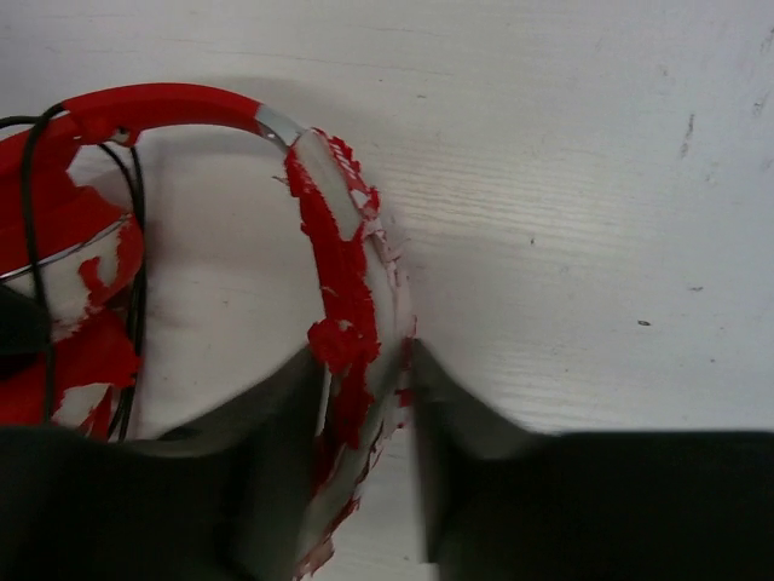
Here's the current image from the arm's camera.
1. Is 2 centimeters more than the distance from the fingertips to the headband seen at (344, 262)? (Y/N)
N
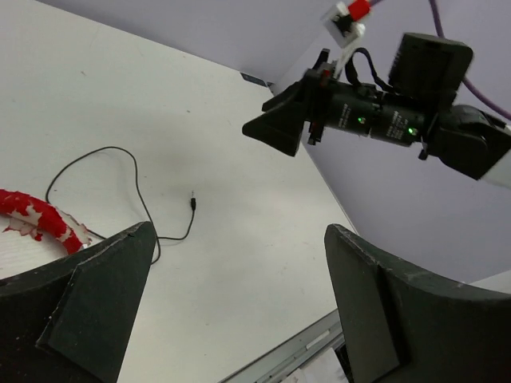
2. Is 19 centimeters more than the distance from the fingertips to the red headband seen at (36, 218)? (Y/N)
N
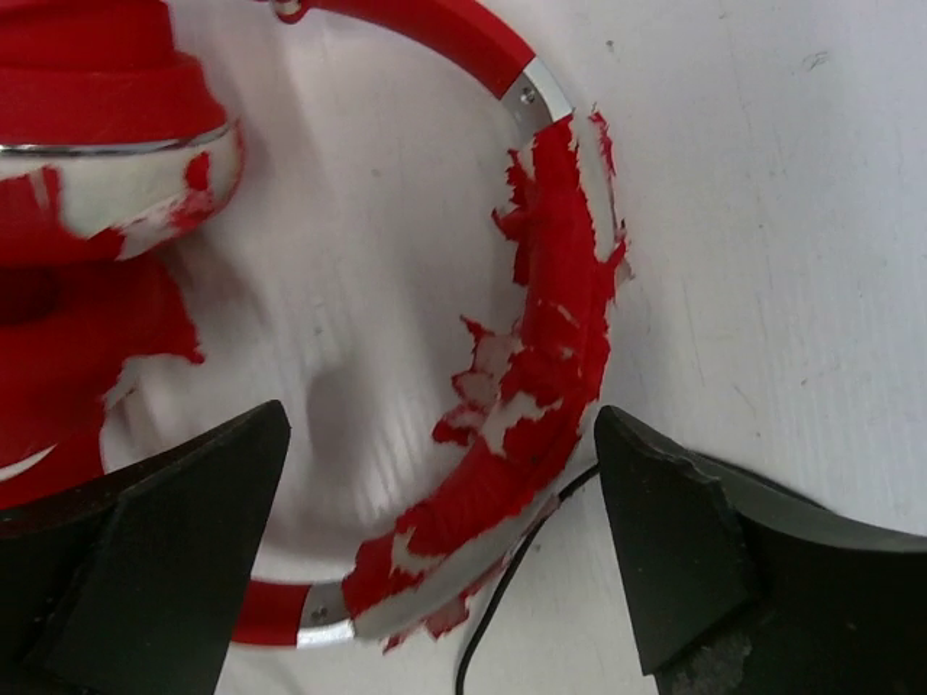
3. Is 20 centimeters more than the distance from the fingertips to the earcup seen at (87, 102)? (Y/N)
Y
